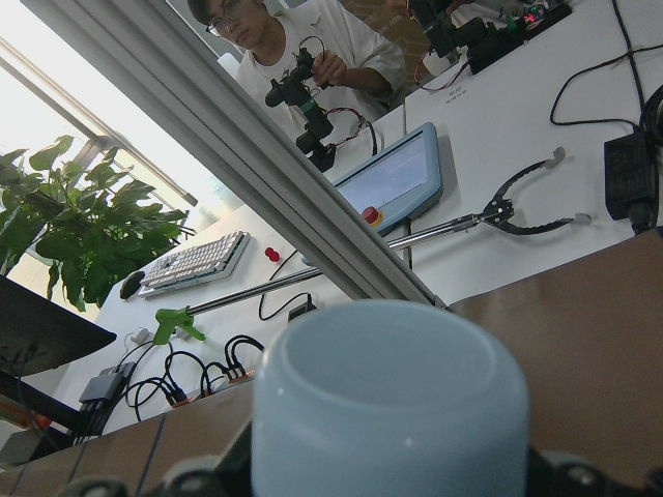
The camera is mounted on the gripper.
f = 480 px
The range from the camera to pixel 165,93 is 13.8 in.
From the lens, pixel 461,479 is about 3.8 in away.
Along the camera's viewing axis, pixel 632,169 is 21.6 in out.
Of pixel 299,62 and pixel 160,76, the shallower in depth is pixel 160,76.
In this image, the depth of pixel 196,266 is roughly 47.2 in.
